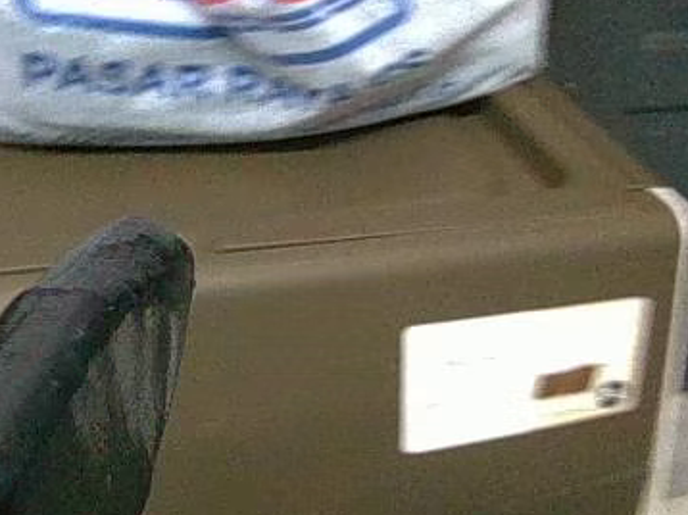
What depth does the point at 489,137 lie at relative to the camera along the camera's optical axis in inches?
14.59

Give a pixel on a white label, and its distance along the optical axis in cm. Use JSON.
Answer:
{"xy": [525, 381], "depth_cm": 30.1}

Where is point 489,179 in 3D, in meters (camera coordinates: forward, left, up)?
(0.339, -0.063, 0.034)

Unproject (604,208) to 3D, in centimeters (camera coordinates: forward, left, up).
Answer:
(30.5, -10.3, 1.9)

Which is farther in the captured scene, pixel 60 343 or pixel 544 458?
pixel 544 458

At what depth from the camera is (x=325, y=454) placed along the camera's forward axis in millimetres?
286

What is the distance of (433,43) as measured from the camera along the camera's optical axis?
0.332 metres

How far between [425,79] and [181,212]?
12.5cm

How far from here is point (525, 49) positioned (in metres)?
0.374

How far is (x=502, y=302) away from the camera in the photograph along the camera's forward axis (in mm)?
287

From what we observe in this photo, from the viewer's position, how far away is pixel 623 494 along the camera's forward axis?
34.3 cm

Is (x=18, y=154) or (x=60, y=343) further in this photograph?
(x=18, y=154)

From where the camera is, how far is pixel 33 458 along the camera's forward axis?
0.060 metres

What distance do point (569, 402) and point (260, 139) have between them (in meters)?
0.172

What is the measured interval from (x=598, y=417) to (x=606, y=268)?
65 mm

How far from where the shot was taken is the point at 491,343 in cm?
29.0

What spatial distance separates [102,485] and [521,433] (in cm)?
25.8

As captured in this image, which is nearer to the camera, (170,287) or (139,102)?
(170,287)
